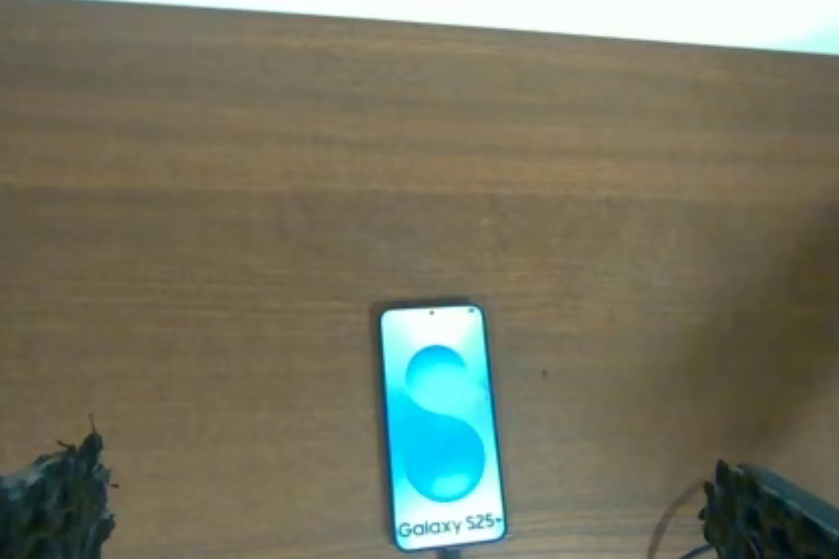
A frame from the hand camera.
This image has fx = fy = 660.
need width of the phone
2.9 inches.
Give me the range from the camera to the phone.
17.5 inches.
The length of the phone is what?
6.2 inches.
